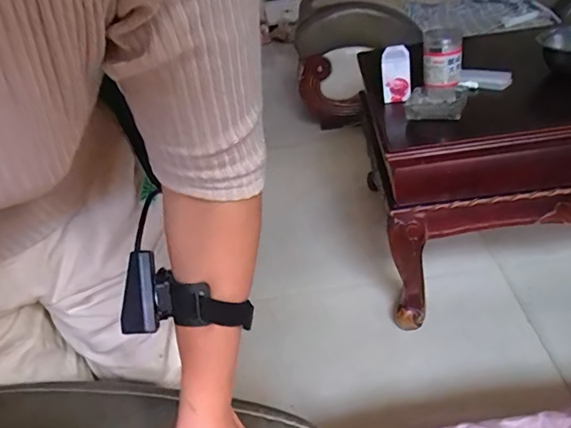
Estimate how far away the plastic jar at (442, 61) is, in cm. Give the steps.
Endpoints: (442, 27), (442, 88)
True span ~ 14.5 cm
Span in the image = 88 - 27 = 61 px
Focal length ~ 460 px
Distance from the camera = focal length * true span / span in the image = 460 * 14.5 / 61 = 109.3 cm
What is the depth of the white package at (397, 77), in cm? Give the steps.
Endpoints: (395, 45), (398, 102)
True span ~ 13.9 cm
Span in the image = sqrt((398 - 395)**2 + (102 - 45)**2) = 57 px
Distance from the camera = focal length * true span / span in the image = 460 * 13.9 / 57 = 112.2 cm
